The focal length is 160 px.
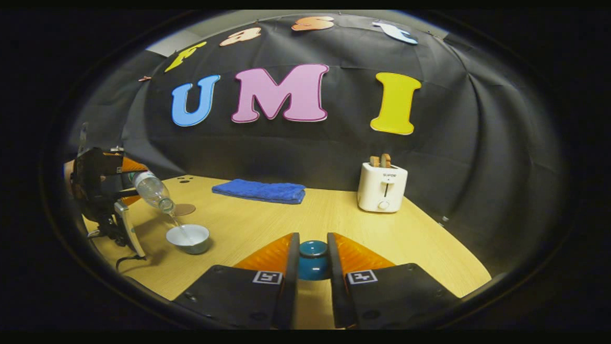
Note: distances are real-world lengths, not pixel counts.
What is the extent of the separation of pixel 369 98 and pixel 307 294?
630 mm

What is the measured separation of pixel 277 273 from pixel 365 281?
0.152ft

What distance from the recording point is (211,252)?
0.203 metres

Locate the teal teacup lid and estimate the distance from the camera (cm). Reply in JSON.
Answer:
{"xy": [313, 247], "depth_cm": 12.0}

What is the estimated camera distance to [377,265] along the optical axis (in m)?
0.073

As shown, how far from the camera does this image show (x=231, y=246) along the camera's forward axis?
0.782 ft

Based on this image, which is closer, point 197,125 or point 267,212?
point 267,212

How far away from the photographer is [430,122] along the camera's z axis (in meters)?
0.445

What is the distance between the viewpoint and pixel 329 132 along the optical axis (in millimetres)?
553

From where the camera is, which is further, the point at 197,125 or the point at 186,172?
the point at 186,172

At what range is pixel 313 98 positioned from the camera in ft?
1.668

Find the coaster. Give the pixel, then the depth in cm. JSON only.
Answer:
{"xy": [184, 209], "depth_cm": 34.6}

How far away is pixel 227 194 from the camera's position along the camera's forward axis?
521 millimetres

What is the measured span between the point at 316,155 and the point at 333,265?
20.94 inches

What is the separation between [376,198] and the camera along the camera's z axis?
403mm

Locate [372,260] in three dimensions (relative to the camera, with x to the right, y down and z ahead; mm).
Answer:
(45, 66, 82)

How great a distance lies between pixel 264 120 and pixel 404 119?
0.537 meters

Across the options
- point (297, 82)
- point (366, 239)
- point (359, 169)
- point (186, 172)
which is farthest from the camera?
point (186, 172)

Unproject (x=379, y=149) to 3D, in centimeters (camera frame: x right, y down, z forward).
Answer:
(27.8, -10.1, 54.3)
